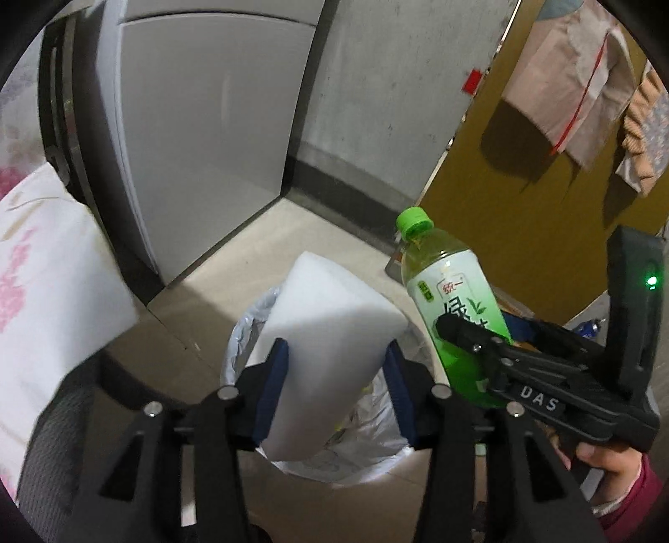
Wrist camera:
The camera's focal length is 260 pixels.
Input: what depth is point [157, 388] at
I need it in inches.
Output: 16.7 inches.
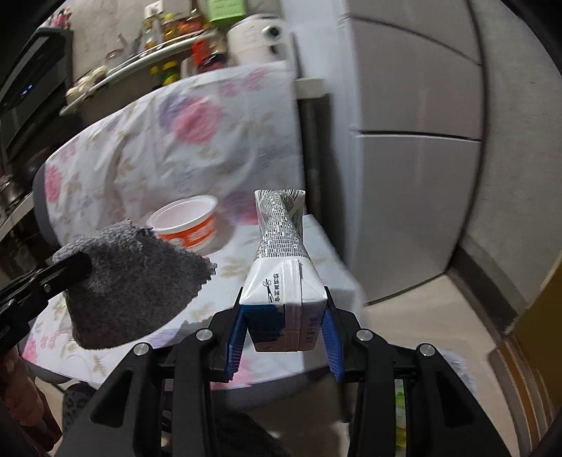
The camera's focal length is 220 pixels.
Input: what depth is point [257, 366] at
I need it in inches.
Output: 7.9 inches.
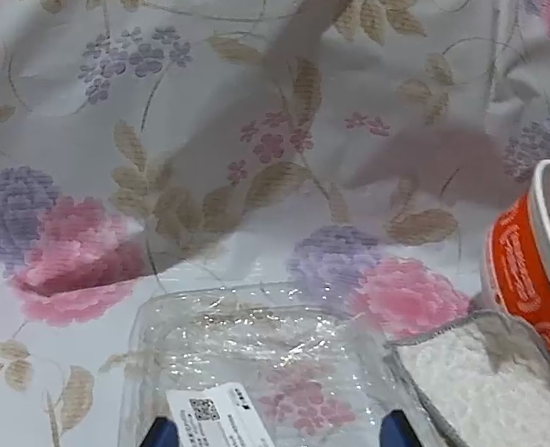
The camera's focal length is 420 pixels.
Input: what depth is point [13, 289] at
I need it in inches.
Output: 10.8 inches.
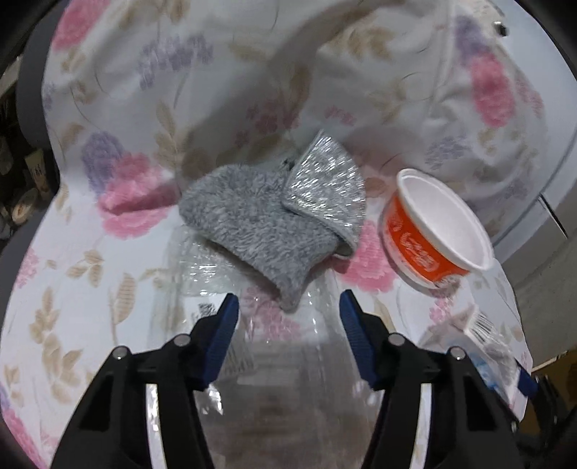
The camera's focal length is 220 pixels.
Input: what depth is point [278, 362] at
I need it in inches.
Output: 5.5 inches.
